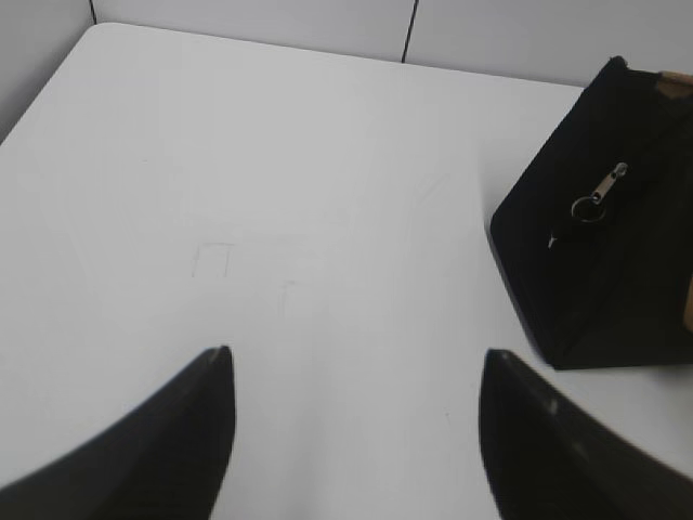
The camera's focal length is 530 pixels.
In camera coordinates, the table at <272, 195> has a depth of 50 centimeters.
The spot at pixel <584, 288> lies at roughly 36 centimeters from the camera.
From the viewpoint, the spot at pixel <191, 77> is farther than the spot at pixel <196, 501> by approximately 52 centimeters.
The distance between the lens and the spot at pixel <249, 286> is 43 centimeters.
Of the spot at pixel <185, 60> and the spot at pixel <629, 158>, nearest the camera position is the spot at pixel <629, 158>.
From the viewpoint of this photo, the spot at pixel <274, 57> is 67 centimeters away.
The table at <272, 195> lies at a distance from the spot at pixel <584, 288> of about 28 centimeters.
Measured point to point, the spot at pixel <196, 501> and the spot at pixel <249, 286> are 34 centimeters apart.
